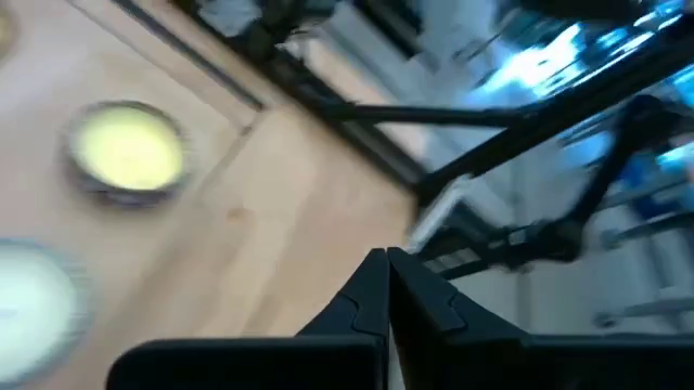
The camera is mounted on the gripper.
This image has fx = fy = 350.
- range to the surface at column 316, row 215: 19.3 inches
- closer one (the surface at column 59, row 145, the surface at column 435, row 256): the surface at column 59, row 145
- line length the surface at column 149, row 367 to the surface at column 574, row 91: 21.0 inches
